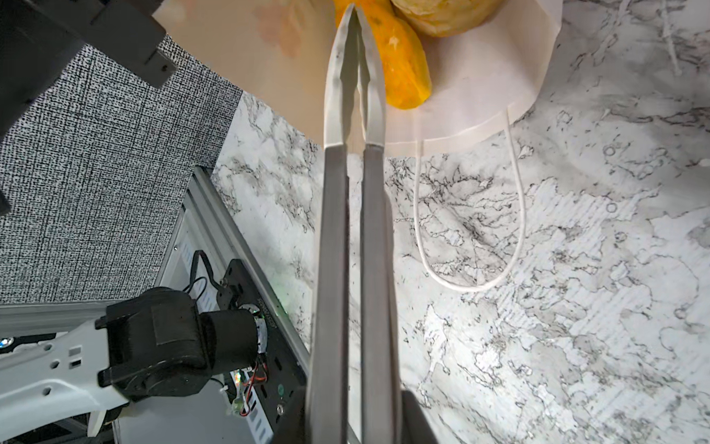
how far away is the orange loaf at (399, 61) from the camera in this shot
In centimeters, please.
23.9 cm
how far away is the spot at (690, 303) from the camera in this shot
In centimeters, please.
17.4 cm
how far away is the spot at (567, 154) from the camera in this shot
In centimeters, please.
21.6 cm
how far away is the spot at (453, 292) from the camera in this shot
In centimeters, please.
26.0 cm
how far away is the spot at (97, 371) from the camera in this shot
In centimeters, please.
28.5 cm
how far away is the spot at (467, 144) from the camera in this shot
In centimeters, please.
26.1 cm
